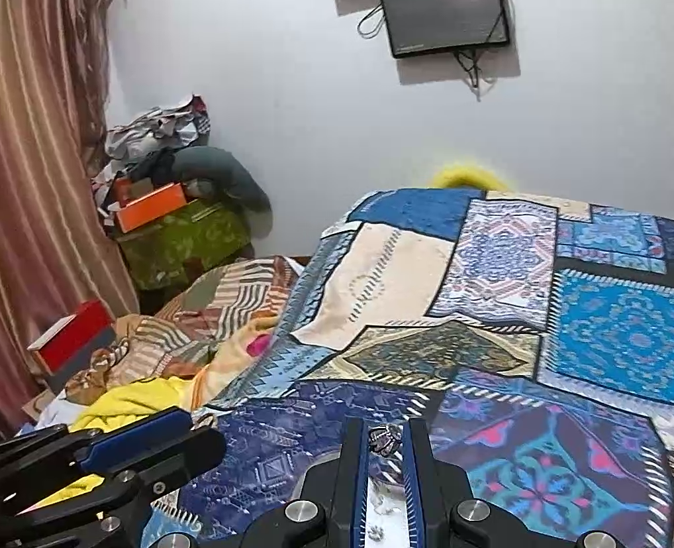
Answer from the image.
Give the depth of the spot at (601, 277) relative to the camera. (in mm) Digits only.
523

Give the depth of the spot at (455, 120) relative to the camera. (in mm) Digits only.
1301

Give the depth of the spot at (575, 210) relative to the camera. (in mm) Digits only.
664

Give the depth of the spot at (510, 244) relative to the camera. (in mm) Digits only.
633

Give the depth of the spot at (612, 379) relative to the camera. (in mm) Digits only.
356

